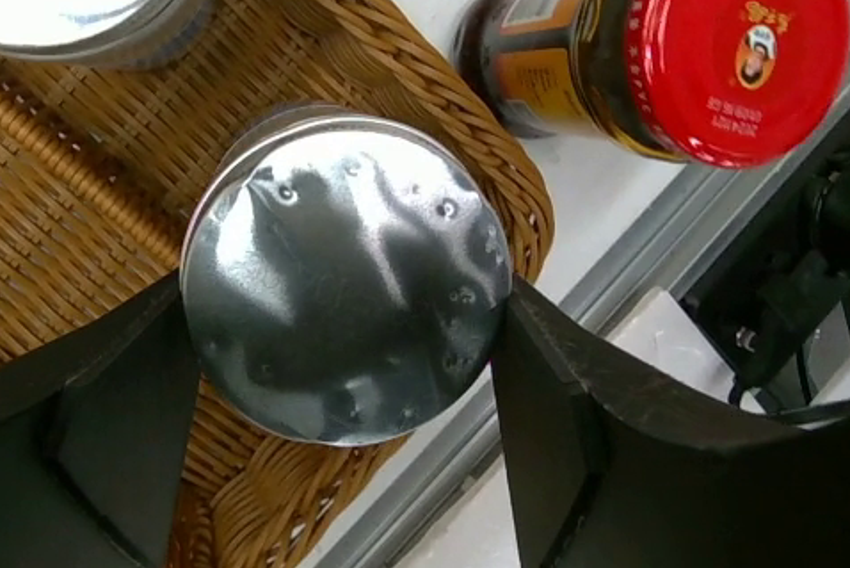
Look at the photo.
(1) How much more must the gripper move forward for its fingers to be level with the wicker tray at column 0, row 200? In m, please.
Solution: ~0.079 m
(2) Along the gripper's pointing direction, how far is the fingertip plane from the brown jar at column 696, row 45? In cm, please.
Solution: ~5.7 cm
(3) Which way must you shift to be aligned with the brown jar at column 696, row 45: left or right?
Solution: right
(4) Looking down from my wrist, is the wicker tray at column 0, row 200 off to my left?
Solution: yes
